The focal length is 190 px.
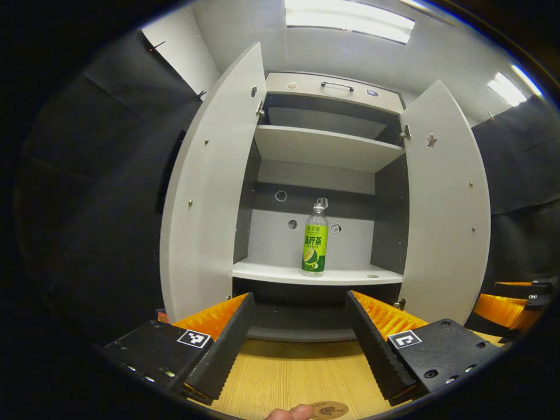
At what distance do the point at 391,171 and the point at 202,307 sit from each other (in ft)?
2.22

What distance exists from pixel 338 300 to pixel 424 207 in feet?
1.67

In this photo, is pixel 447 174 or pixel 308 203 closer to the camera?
pixel 447 174

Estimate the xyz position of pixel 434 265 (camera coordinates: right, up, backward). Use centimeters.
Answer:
(33.1, -13.8, -28.6)

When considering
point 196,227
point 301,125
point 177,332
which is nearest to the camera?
point 177,332

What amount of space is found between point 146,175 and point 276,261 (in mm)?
731

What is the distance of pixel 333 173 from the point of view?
690 millimetres

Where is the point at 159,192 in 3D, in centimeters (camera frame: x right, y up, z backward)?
(-61.1, 10.2, -79.6)

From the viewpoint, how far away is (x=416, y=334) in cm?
5.3

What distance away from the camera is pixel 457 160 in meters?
0.24

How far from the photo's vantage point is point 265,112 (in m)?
0.55

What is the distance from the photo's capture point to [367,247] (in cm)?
66.0

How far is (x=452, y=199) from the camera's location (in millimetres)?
257

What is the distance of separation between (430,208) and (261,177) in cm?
57.0

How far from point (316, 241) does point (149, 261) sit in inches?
30.28

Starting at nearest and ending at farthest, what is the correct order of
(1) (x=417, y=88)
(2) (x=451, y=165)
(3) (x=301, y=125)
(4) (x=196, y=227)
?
(4) (x=196, y=227)
(2) (x=451, y=165)
(3) (x=301, y=125)
(1) (x=417, y=88)

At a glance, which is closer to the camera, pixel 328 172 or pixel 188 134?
pixel 188 134

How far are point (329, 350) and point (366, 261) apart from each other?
42.0cm

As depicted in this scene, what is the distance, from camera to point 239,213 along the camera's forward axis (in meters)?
0.48

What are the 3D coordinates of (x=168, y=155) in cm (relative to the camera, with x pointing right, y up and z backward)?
(-61.2, 33.0, -83.9)

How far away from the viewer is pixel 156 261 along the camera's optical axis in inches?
28.82

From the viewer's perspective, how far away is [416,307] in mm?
297

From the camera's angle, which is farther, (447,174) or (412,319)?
(447,174)
